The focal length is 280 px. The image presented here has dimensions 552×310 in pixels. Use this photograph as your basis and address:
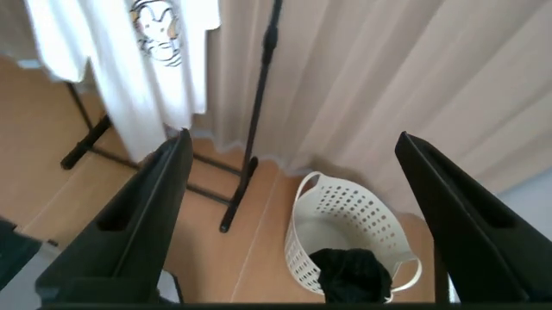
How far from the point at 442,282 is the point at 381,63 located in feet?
3.234

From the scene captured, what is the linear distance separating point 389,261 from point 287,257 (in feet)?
1.219

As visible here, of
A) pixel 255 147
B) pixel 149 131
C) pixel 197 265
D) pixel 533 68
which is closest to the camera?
pixel 533 68

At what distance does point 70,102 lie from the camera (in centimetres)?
140.0

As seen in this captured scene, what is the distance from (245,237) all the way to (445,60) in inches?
37.55

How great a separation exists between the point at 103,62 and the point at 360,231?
1074mm

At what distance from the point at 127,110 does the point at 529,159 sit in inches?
50.40

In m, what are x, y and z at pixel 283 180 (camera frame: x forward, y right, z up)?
(1.398, 0.037, -0.125)

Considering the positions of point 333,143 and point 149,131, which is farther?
point 333,143

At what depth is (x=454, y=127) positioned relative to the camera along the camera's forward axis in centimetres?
93.2

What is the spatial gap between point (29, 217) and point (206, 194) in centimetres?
67.1

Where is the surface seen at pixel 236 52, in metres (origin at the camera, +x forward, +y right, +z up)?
(0.966, -0.135, 0.351)

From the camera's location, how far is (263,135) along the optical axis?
127.0 centimetres

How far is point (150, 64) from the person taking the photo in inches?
31.67

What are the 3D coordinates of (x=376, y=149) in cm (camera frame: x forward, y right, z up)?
(113.3, 40.3, 2.3)

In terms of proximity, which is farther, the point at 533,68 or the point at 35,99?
the point at 35,99

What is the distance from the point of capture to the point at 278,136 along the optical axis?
1298 millimetres

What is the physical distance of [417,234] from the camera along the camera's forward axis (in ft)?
4.525

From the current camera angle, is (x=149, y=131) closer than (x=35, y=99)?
Yes

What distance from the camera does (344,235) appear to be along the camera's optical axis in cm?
125.7

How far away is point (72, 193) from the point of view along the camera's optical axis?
1.153 metres

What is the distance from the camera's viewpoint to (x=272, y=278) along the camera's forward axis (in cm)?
112.6

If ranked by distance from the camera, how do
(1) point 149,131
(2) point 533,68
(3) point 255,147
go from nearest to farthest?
(2) point 533,68
(1) point 149,131
(3) point 255,147
